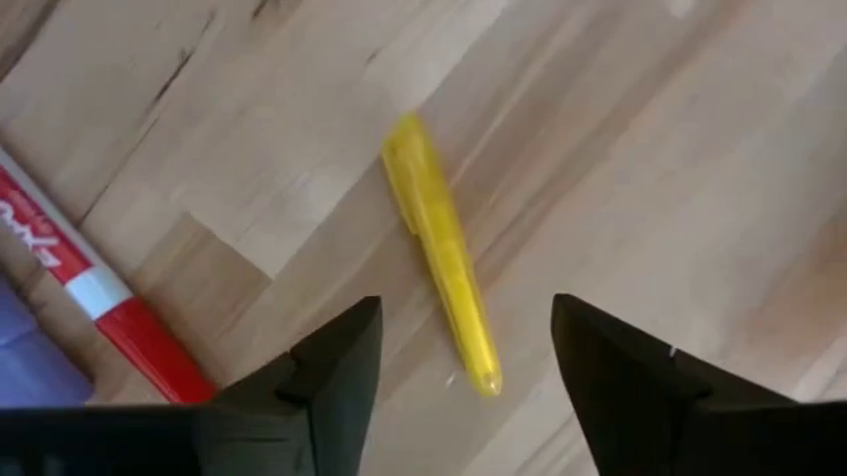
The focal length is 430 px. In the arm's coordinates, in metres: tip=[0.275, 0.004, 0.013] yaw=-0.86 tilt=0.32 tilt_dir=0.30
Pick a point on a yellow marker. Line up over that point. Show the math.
Yellow marker: at (440, 251)
Spot straight below the gripper: (459, 296)
Error right in the picture ≈ -0.005 m
Error up in the picture ≈ 0.014 m
Picture right, in the arm's axes = (cos(yaw), sin(yaw)) = (cos(-0.86), sin(-0.86)) = (0.652, -0.758)
Picture up, in the arm's axes = (-sin(yaw), cos(yaw)) = (0.758, 0.652)
Move = error right × picture right + error up × picture up = -0.005 × (0.652, -0.758) + 0.014 × (0.758, 0.652) = (0.007, 0.013) m
Goal = tip + move = (0.275, 0.004) + (0.007, 0.013) = (0.282, 0.017) m
Length of the move = √(0.007² + 0.013²) = 0.015 m
Lined up already (within 0.02 m)? 0.015 < 0.02, so yes
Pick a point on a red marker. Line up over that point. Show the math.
Red marker: at (113, 311)
Spot straight below the gripper: (459, 296)
Error right in the picture ≈ -0.096 m
Error up in the picture ≈ -0.002 m
Picture right, in the arm's axes = (cos(yaw), sin(yaw)) = (cos(-0.86), sin(-0.86)) = (0.652, -0.758)
Picture up, in the arm's axes = (-sin(yaw), cos(yaw)) = (0.758, 0.652)
Move = error right × picture right + error up × picture up = -0.096 × (0.652, -0.758) + (-0.002) × (0.758, 0.652) = (-0.064, 0.071) m
Goal = tip + move = (0.275, 0.004) + (-0.064, 0.071) = (0.211, 0.075) m
Length of the move = √((-0.064)² + 0.071²) = 0.096 m
Lined up already (within 0.02 m)? 0.096 ≥ 0.02, so no
